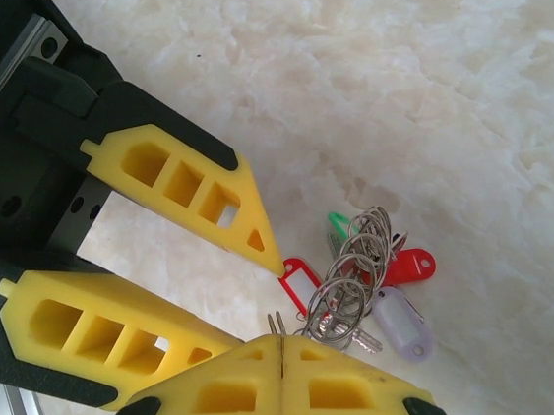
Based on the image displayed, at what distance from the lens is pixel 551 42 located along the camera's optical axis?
0.996ft

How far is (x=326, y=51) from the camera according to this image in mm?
354

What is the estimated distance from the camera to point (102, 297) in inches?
3.99

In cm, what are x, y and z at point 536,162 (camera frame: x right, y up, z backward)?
(18.2, 3.1, -26.6)

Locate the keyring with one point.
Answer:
(345,283)

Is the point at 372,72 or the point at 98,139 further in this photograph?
the point at 372,72

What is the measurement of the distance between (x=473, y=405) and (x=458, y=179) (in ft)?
0.479

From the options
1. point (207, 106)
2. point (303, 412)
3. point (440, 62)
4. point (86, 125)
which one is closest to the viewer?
point (303, 412)

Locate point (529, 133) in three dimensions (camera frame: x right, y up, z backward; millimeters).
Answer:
(184, 54, -276)

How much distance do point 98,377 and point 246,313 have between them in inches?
6.80

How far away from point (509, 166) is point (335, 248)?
136 millimetres

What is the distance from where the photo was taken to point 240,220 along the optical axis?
0.373 feet

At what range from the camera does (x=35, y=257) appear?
115 millimetres

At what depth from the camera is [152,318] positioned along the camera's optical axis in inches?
4.11

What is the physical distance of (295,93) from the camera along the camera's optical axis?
1.119ft

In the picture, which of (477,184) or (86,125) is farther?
(477,184)

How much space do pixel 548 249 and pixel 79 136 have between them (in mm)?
268

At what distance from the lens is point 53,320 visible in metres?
0.101
